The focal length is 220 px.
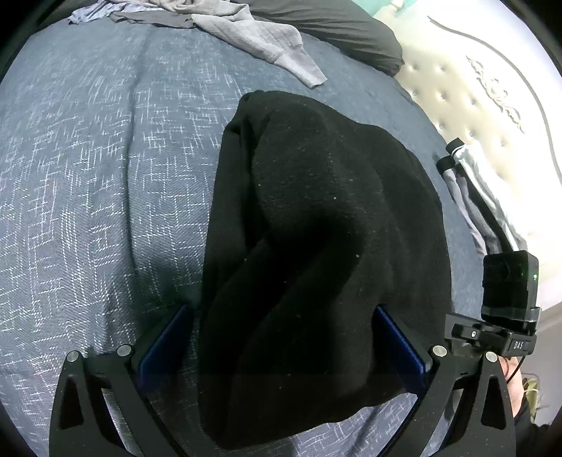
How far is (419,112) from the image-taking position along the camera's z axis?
2.059ft

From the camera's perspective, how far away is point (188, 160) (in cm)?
12.6

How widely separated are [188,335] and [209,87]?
21.0 centimetres

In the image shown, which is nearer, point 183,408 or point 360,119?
point 183,408

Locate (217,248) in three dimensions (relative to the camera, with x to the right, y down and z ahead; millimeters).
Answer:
(-33, 4, 109)

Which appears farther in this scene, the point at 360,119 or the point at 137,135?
the point at 360,119

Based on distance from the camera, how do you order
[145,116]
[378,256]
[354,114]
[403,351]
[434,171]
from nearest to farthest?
[403,351]
[378,256]
[145,116]
[354,114]
[434,171]

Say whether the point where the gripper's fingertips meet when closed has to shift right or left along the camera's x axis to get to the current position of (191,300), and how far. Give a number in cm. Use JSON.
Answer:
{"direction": "left", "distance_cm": 4.6}

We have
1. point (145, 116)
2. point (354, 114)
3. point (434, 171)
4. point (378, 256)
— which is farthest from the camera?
point (434, 171)

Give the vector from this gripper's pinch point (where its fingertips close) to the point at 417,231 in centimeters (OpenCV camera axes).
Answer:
(9.4, -4.1, 0.0)

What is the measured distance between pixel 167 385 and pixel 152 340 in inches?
1.26

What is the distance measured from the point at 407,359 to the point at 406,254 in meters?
0.071

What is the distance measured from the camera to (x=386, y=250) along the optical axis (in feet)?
0.340

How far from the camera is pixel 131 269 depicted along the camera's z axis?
8.8cm

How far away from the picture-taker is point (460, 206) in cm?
41.5

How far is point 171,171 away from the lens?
0.385ft

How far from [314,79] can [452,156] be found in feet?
1.334

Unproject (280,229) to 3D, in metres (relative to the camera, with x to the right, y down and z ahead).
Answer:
(-0.001, -0.004, 0.086)

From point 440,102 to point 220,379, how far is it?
1046 millimetres

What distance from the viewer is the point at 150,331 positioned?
73mm

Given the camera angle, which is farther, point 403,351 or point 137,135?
point 137,135

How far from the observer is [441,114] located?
1.946 ft

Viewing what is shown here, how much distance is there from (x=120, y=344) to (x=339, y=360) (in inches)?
3.92

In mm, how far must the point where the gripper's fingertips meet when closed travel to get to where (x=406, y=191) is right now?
114

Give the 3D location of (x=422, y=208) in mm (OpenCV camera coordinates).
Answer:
(105, -24, 137)

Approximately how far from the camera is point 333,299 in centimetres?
8.0

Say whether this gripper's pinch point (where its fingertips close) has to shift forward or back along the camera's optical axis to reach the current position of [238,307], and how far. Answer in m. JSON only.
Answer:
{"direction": "back", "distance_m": 0.040}
